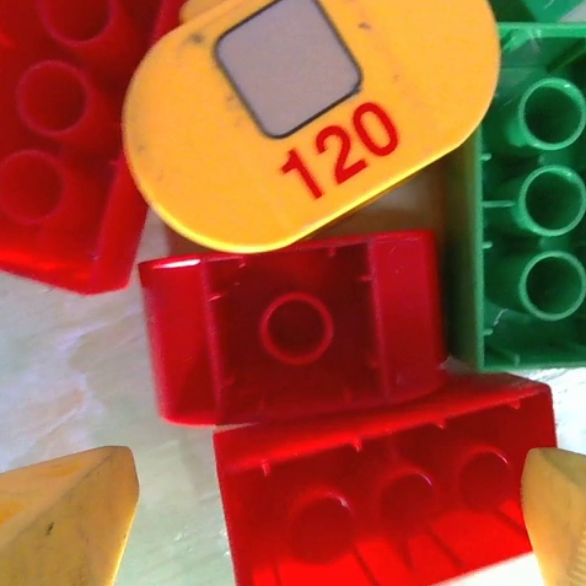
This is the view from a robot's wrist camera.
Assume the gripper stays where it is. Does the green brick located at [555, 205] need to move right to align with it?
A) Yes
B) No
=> B)
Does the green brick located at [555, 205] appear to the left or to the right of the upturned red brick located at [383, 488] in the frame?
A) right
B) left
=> A)
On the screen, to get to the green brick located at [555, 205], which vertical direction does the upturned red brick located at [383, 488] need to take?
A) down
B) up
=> B)
